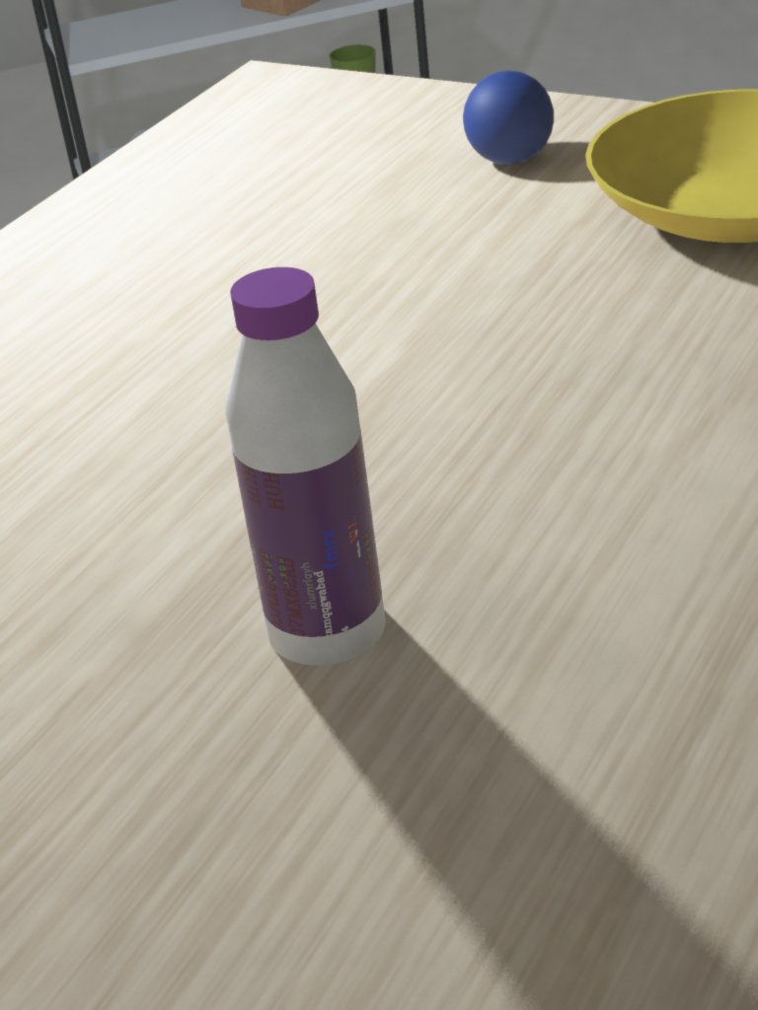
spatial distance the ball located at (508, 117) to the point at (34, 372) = 32.8 cm
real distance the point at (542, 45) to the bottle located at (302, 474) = 306.1 cm
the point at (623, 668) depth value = 61.0 cm
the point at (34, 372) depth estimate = 84.3 cm
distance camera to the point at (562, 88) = 324.2 cm
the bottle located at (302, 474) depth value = 57.5 cm
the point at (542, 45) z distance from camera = 344.7 cm
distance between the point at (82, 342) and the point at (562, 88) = 255.5 cm
